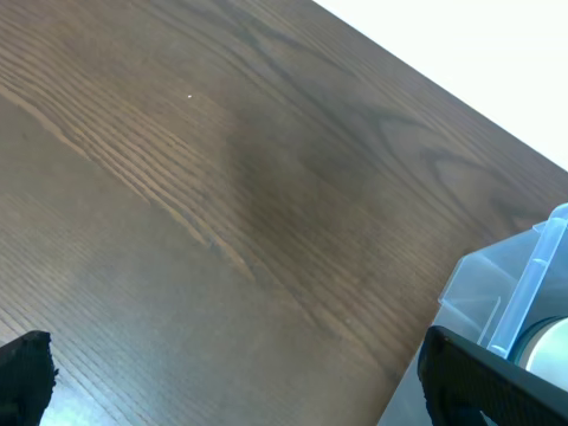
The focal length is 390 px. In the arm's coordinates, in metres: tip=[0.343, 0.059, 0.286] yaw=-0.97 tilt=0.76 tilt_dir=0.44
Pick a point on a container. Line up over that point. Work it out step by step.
Container: at (529, 279)
Where the gripper would land: (181, 334)
Error right in the image: about 0.255 m
Error up in the image: about 0.042 m
Image right, in the arm's axes = (cos(yaw), sin(yaw)) = (cos(-0.97), sin(-0.97)) = (0.565, -0.825)
Image up, in the arm's axes = (-sin(yaw), cos(yaw)) = (0.825, 0.565)
Move = error right * image right + error up * image up = 0.255 * (0.565, -0.825) + 0.042 * (0.825, 0.565) = (0.179, -0.187) m
New position = tip + move = (0.343, 0.059) + (0.179, -0.187) = (0.522, -0.128) m
Length of the move = sqrt(0.179^2 + (-0.187)^2) = 0.259 m
Lined up already (within 0.02 m)? 0.259 >= 0.02, so no
